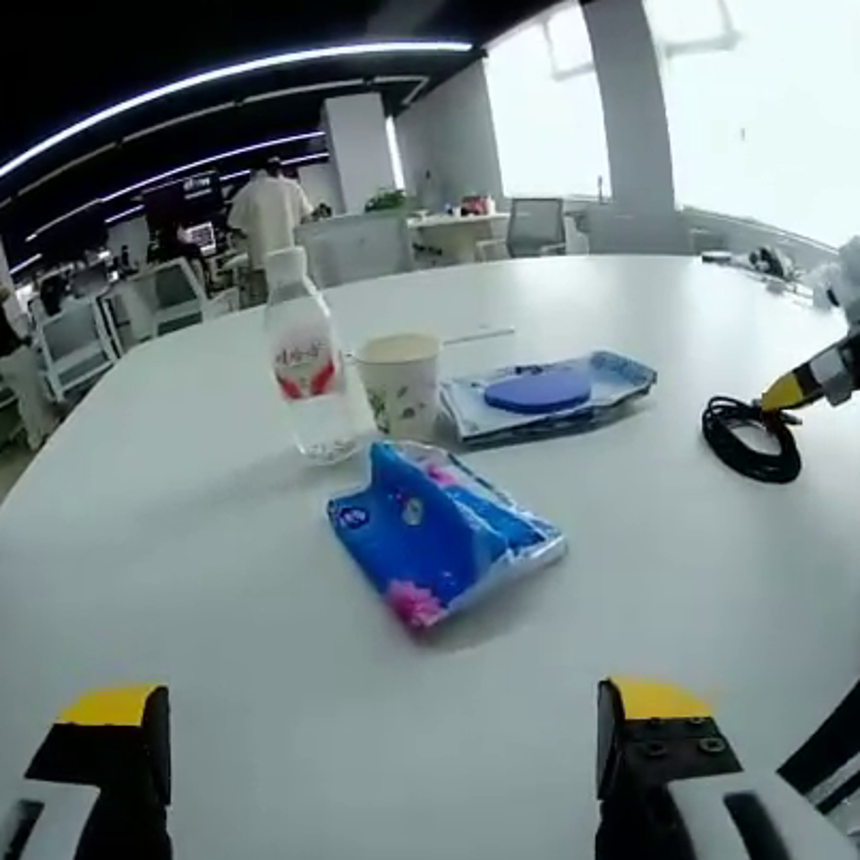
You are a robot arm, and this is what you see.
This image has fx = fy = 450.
(1) What width must the gripper clear to close on the bottle at x=310, y=368? A rough figure will do.
Solution: 5 cm
(2) whats closer to the camera the blue flowered packet at x=434, y=536 or the bottle at x=310, y=368
Solution: the blue flowered packet
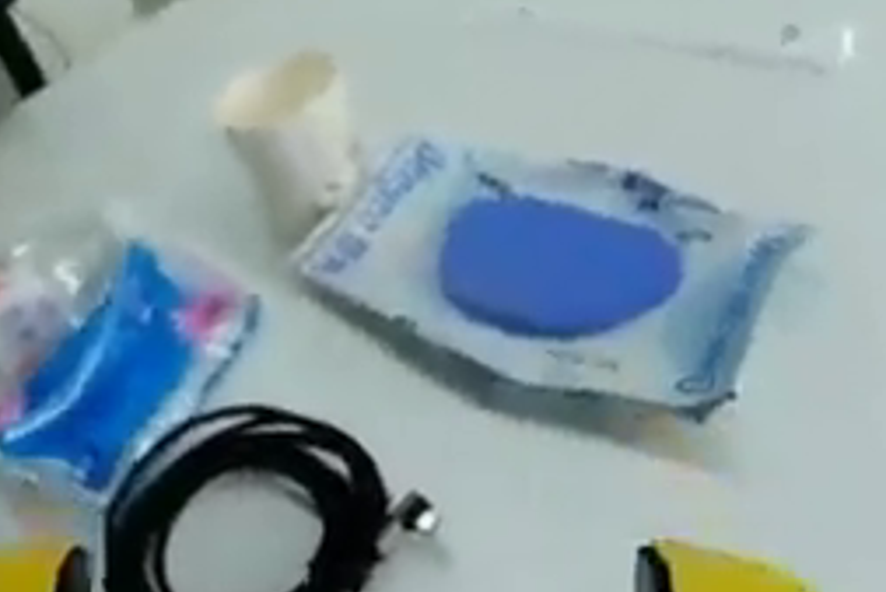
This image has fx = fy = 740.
(3) What width must the gripper clear to close on the paper cup at x=316, y=173? A rough figure will do.
Solution: 5 cm
(4) whats closer to the camera the paper cup at x=316, y=173 or the blue tissue pack at x=604, y=285
Solution: the blue tissue pack
